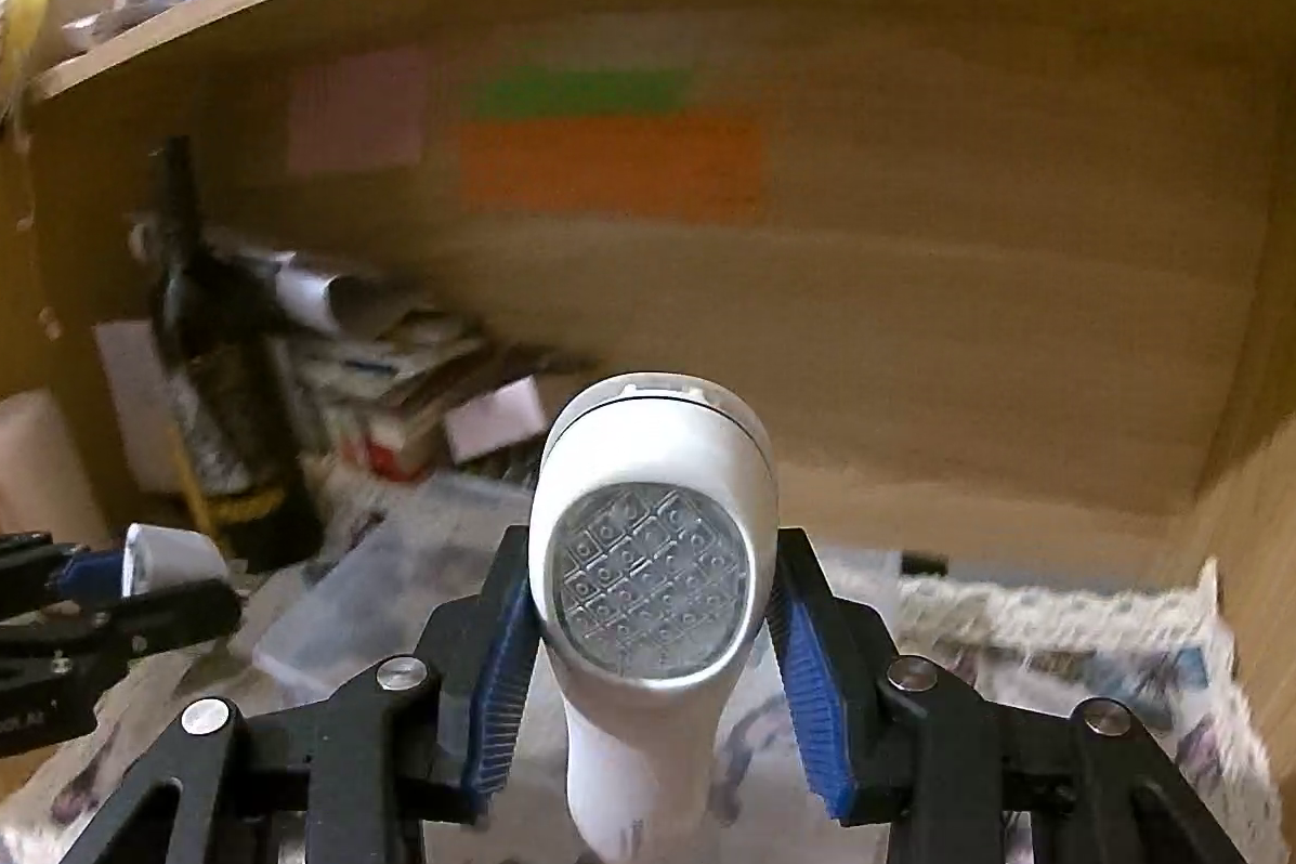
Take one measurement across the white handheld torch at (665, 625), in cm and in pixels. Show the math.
Real size ≈ 3.3 cm
Edge pixels: (542, 618), (755, 631)
Size in the image = √((755 − 542)² + (631 − 618)²) = 213 px
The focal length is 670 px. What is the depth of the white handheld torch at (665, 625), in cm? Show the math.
Distance from the camera = focal length × real size ÷ size in the image = 670 × 3.3 ÷ 213 = 10.4 cm
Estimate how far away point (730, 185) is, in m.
0.379
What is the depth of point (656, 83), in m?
0.366
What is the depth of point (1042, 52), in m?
0.281
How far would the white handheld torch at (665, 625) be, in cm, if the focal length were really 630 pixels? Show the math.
Distance from the camera = focal length × real size ÷ size in the image = 630 × 3.3 ÷ 213 = 9.8 cm
